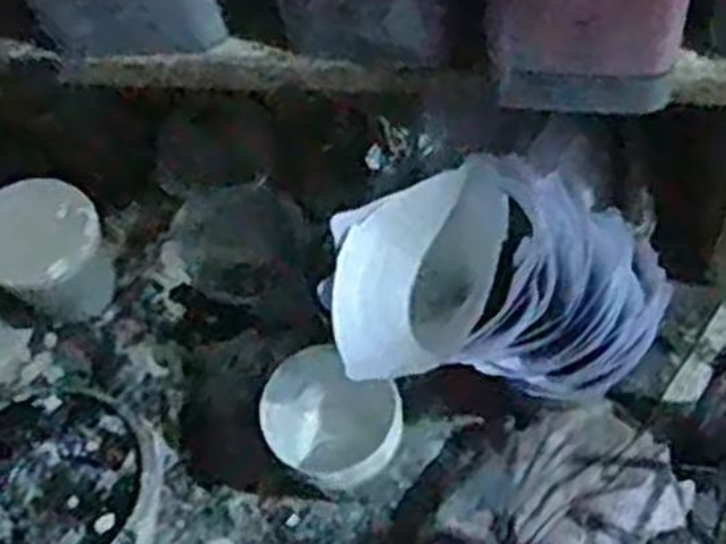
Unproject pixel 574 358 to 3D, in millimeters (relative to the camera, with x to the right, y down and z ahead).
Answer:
(143, 58, 669)

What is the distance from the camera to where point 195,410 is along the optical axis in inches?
32.88

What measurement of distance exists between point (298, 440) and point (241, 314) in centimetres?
15.5

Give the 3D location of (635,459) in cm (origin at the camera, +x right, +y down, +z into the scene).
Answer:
(19.1, 13.2, 68.6)

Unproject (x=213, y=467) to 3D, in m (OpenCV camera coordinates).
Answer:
(-0.115, 0.154, 0.809)

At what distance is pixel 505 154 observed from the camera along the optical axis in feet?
2.21

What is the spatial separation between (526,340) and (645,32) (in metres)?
0.21

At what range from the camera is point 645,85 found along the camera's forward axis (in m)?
0.57

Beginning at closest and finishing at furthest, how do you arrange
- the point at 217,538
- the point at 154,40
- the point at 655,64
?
the point at 655,64 → the point at 154,40 → the point at 217,538

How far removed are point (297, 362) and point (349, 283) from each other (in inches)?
4.14

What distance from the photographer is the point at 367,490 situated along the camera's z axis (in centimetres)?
79.8

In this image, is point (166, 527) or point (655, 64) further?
point (166, 527)

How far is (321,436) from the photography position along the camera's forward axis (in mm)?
779

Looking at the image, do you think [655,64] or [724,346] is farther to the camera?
[724,346]

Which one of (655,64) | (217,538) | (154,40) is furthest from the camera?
(217,538)

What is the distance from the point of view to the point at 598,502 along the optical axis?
685 mm

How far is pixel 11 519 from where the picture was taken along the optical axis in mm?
776

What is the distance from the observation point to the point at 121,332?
2.888 feet

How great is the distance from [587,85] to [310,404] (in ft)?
1.09

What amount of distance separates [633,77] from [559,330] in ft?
0.58

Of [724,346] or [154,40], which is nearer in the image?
[154,40]

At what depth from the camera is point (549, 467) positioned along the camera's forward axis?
27.82 inches

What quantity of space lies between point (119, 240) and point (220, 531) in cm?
27.8
